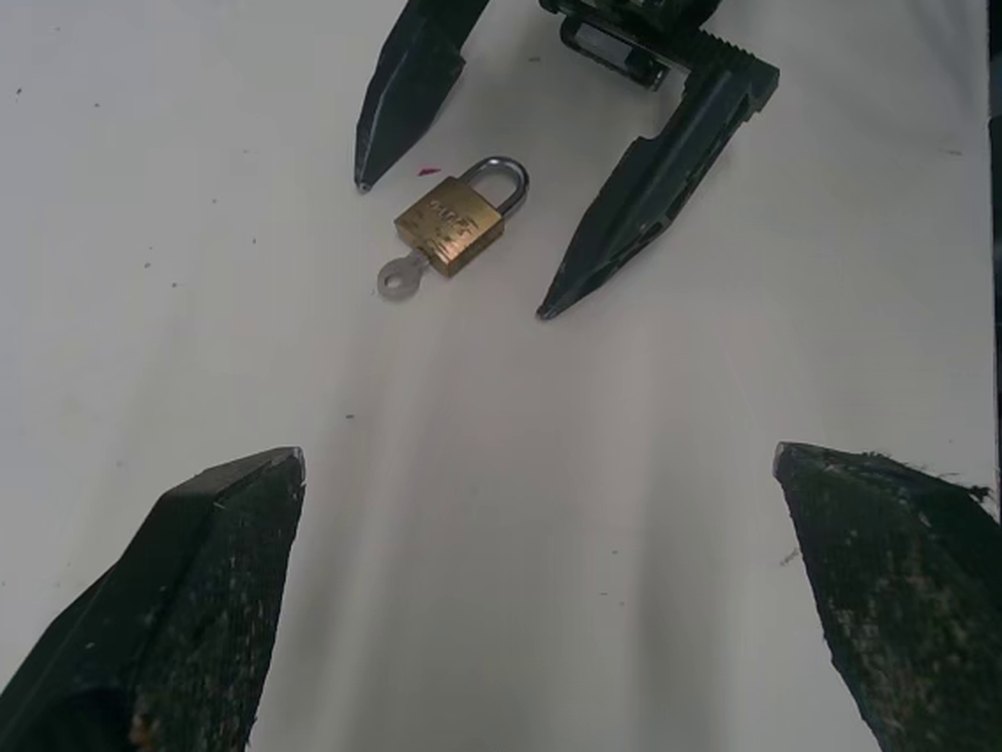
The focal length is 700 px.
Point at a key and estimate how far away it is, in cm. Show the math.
Position in the image: (404, 276)
Edges: (383, 297), (421, 258)
Size in pixels = √((421 - 383)² + (297 - 258)²) = 54 px
Actual size ≈ 1.6 cm
Depth = focal length · actual size / size in pixels = 700 · 1.6 / 54 = 20.7 cm
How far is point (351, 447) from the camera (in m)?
0.181
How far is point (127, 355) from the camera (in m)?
0.194
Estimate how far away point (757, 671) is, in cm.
15.4
